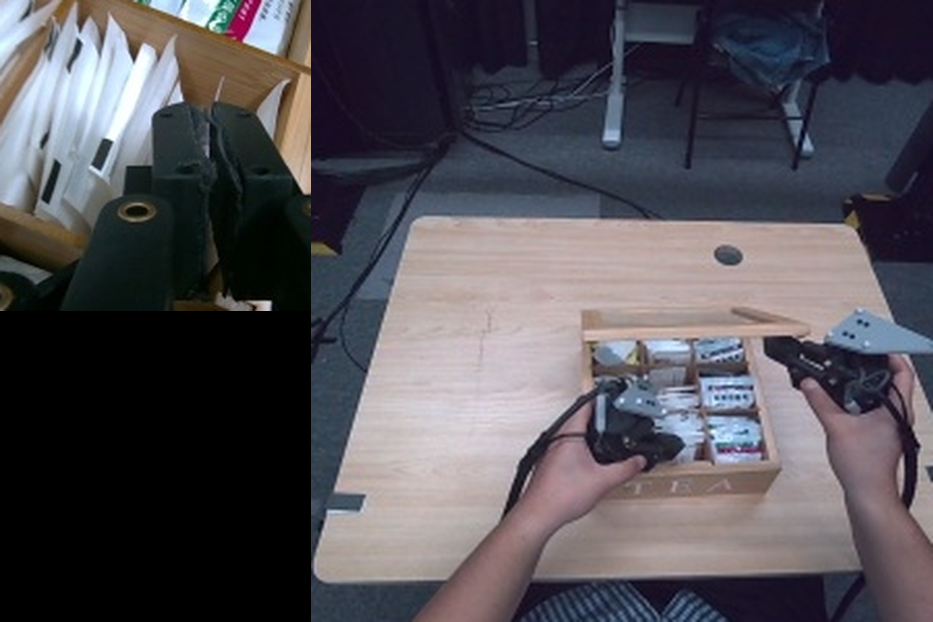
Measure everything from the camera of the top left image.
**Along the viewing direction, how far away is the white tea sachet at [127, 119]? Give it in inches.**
5 inches.

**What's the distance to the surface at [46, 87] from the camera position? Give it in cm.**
11 centimetres.

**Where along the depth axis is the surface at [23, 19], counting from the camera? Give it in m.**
0.13 metres.

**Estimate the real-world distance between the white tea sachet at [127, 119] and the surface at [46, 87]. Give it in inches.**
1 inch.

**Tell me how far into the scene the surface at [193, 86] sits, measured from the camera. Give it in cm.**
14 centimetres.

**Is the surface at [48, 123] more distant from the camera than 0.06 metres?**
Yes.

